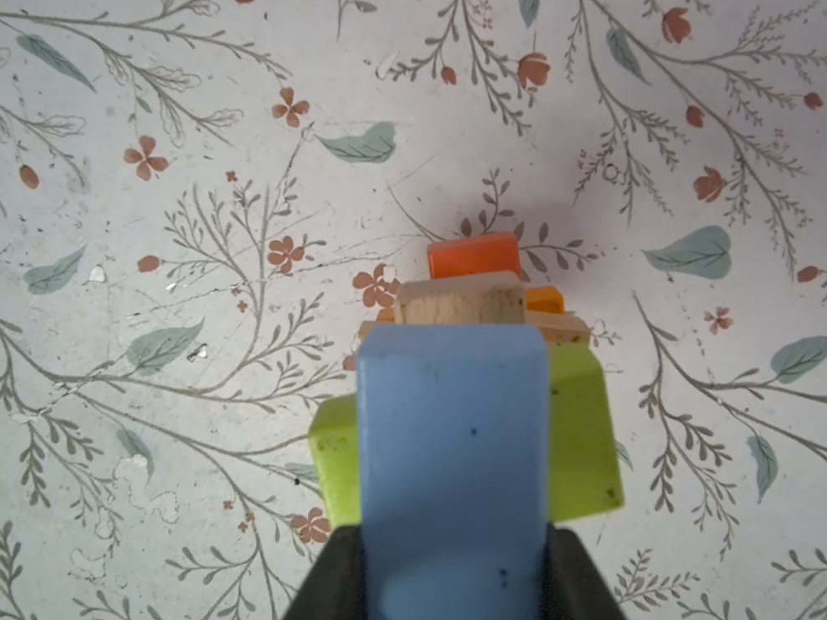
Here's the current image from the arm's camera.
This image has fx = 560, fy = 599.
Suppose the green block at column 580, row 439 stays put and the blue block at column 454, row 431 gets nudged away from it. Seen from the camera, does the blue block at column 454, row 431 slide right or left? left
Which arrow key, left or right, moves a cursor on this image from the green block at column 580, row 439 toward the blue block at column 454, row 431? left
